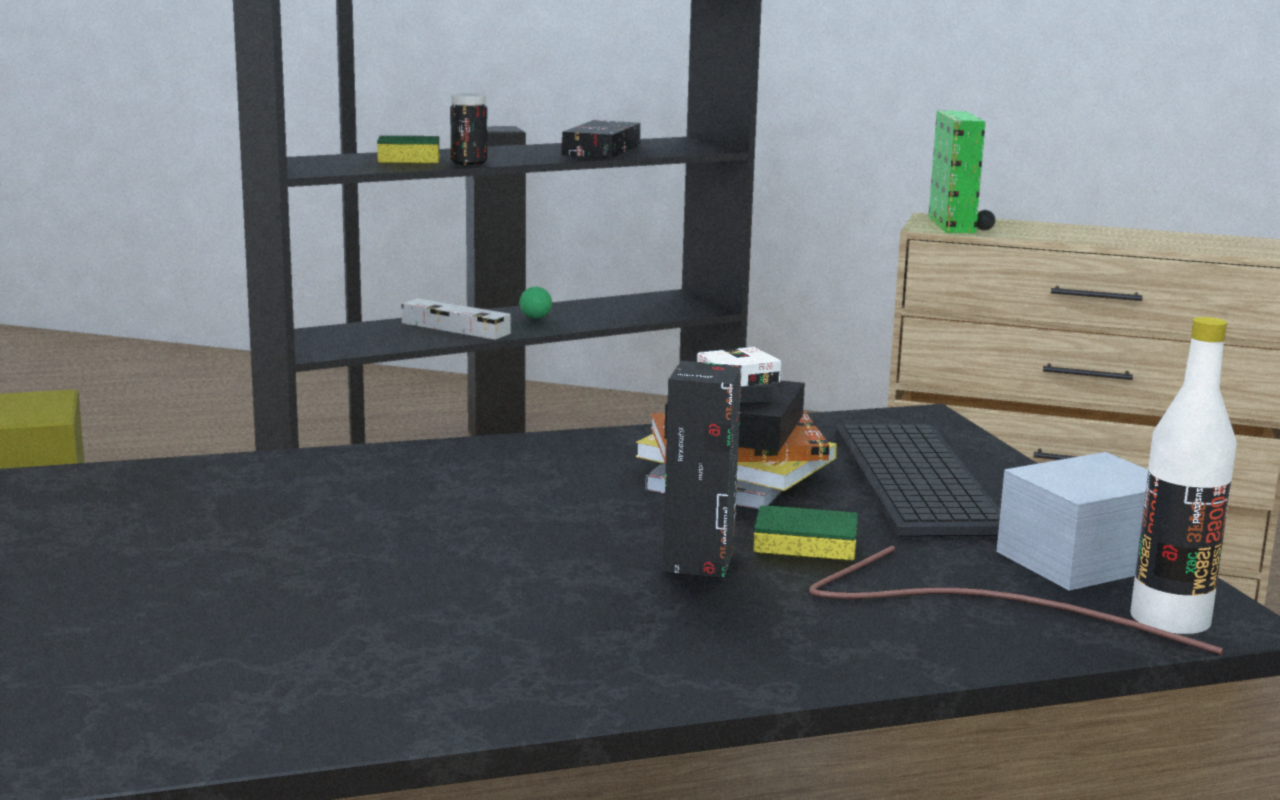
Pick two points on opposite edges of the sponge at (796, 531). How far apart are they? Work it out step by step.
Physical span ≈ 10.6 cm
Endpoints: (754, 528), (855, 536)
Span in the image = √((855 − 754)² + (536 − 528)²) = 101 px
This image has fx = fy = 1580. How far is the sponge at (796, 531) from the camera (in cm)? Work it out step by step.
Depth = focal length × physical span ÷ span in the image = 1580 × 10.6 ÷ 101 = 165.8 cm
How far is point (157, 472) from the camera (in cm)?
188.5
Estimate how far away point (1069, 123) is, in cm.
403.6
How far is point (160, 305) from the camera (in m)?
4.954
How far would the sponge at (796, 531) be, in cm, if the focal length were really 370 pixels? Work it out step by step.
Depth = focal length × physical span ÷ span in the image = 370 × 10.6 ÷ 101 = 38.8 cm
